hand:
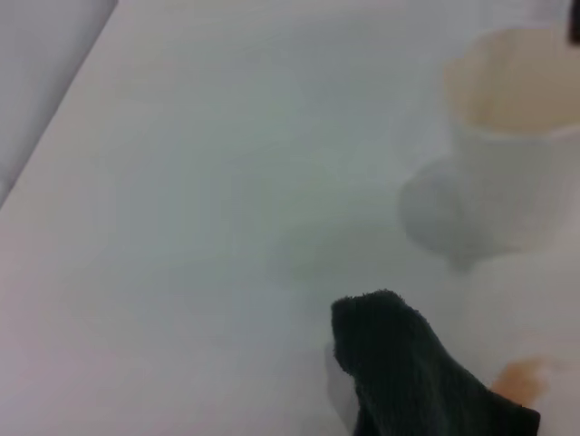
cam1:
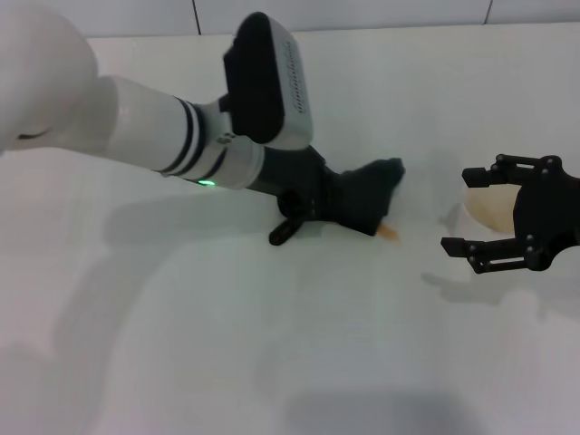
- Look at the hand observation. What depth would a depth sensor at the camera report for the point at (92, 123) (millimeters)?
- roughly 444 mm
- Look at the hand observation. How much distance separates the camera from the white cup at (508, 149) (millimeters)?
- roughly 208 mm
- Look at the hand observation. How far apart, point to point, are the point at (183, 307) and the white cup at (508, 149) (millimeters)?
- roughly 180 mm
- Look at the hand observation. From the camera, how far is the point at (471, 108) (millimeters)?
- roughly 254 mm
